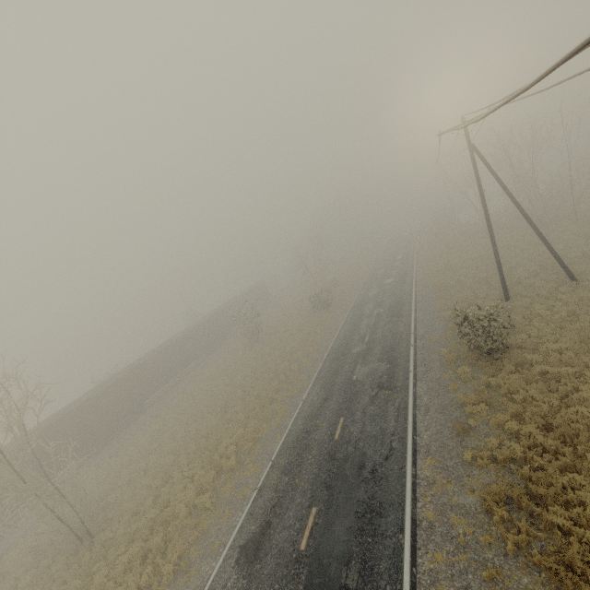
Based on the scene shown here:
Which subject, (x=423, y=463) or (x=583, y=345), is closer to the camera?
(x=423, y=463)

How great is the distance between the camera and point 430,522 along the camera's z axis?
9.63 metres

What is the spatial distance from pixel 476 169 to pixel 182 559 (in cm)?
2546

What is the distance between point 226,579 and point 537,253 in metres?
30.6

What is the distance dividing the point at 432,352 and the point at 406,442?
743 centimetres

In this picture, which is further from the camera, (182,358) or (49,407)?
(49,407)

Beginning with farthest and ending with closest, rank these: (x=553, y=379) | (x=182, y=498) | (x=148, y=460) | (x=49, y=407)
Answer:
1. (x=49, y=407)
2. (x=148, y=460)
3. (x=182, y=498)
4. (x=553, y=379)

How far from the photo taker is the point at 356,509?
35.9 feet

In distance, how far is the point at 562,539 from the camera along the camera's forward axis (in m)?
7.46

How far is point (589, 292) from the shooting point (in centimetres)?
1658

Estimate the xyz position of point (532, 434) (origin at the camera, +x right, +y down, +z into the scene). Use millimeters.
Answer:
(8657, 5093, 10758)

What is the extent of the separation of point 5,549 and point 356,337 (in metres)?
27.9

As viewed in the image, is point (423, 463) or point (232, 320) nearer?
point (423, 463)

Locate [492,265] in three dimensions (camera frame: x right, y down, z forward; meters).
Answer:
(18.57, -2.73, 27.70)

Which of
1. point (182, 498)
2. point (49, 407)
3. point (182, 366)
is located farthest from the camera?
point (49, 407)

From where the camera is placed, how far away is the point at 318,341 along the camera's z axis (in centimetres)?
2930

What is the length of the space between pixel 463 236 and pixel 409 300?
63.3 ft

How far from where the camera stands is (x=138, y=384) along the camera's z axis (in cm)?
3091

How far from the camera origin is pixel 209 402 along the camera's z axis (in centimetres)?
2608

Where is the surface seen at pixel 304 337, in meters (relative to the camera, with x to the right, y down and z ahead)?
(1.05, 4.66, 32.06)

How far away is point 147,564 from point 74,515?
33.9 feet
